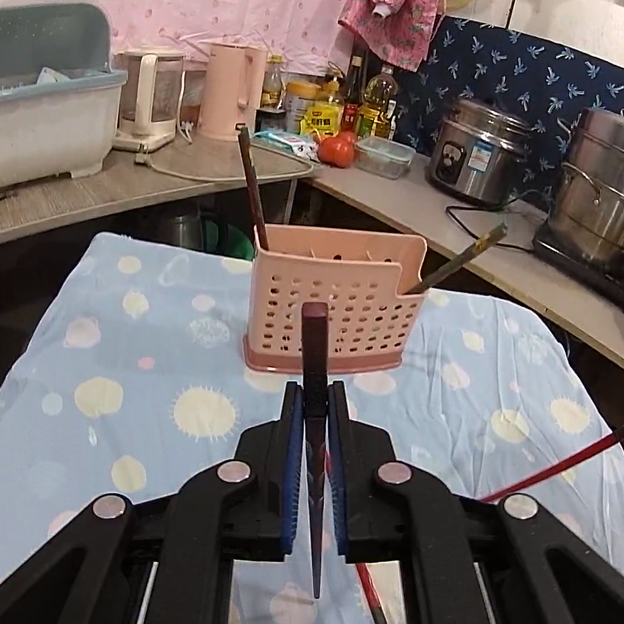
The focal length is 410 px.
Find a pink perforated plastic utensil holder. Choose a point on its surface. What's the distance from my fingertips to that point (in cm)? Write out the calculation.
Where the fingertips would meet: pixel (314, 393), depth ~ 13.1 cm
Pink perforated plastic utensil holder: pixel (349, 270), depth ~ 38.3 cm
Ahead = object depth - fingertip depth = 38.3 - 13.1 = 25.2 cm
Right of the fingertips ~ 3.3 cm
Down from the fingertips ~ -5.0 cm
Total distance = sqrt(ahead**2 + right**2 + down**2) = sqrt(25.2**2 + 3.3**2 + (-5.0)**2) = 25.9 cm
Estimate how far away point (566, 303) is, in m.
0.678
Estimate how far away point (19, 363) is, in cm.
35.4
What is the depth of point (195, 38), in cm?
87.6
